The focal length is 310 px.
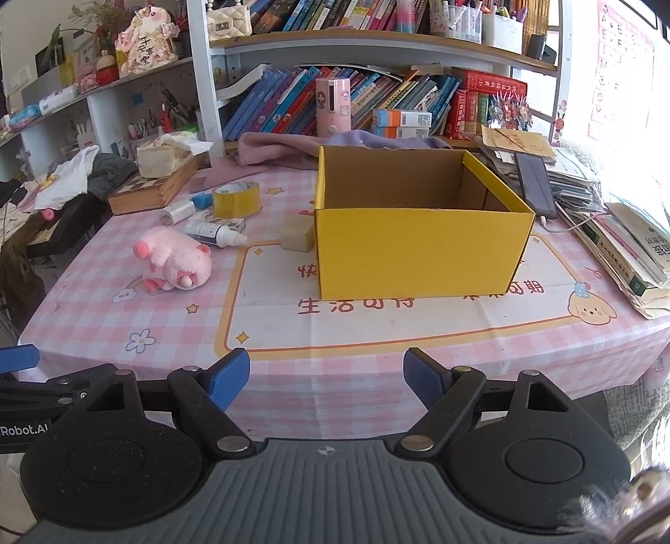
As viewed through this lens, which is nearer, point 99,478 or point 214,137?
point 99,478

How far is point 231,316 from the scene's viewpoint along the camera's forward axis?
13.50 inches

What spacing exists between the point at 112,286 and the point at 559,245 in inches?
28.96

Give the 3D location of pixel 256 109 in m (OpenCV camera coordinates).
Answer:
(-0.180, -0.446, 0.723)

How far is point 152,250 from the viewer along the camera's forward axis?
0.336 metres

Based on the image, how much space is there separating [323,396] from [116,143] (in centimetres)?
99.1

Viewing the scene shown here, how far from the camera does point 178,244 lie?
0.354 meters

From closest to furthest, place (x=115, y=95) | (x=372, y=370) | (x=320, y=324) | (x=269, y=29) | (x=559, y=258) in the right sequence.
(x=372, y=370), (x=320, y=324), (x=559, y=258), (x=269, y=29), (x=115, y=95)

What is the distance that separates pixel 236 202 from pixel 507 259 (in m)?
0.403

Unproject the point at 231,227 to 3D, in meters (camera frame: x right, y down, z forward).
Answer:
(-0.143, -0.078, 0.462)

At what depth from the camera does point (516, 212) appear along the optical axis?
280 mm

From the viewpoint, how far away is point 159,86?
2.662 ft

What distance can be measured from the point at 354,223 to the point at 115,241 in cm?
46.4

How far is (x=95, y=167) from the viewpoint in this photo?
62.3 centimetres

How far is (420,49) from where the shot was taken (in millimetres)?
642

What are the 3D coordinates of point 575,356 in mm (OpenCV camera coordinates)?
(308, 95, 283)

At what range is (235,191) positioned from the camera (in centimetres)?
54.2

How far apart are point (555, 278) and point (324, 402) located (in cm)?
37.0

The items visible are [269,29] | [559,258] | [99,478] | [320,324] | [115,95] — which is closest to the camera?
[99,478]

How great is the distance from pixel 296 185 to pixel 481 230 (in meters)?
0.408

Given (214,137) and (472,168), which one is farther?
(214,137)

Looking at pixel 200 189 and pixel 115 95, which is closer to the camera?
pixel 200 189

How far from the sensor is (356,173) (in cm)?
46.7
